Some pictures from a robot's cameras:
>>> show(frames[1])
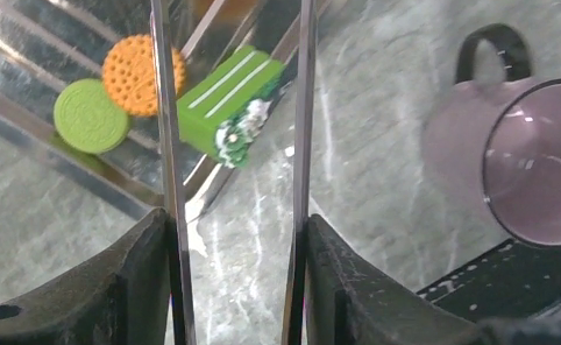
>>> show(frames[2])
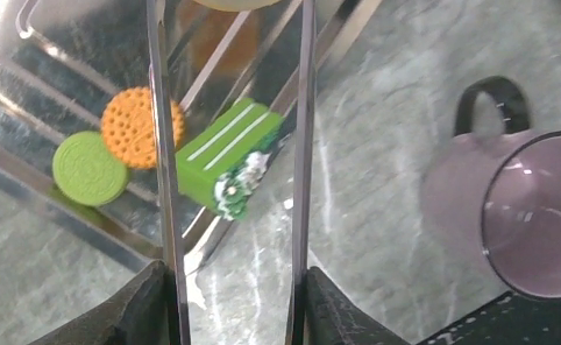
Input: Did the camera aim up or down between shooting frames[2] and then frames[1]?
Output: Down
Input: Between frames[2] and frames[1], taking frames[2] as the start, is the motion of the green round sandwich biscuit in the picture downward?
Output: No
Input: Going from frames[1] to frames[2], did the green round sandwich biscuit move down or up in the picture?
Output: Down
